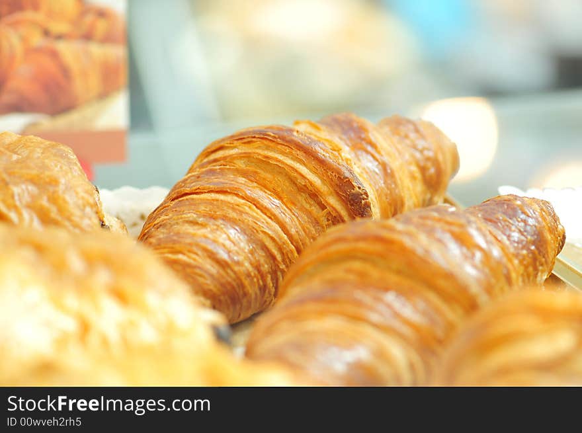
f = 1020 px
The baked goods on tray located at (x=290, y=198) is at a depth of 395 mm.
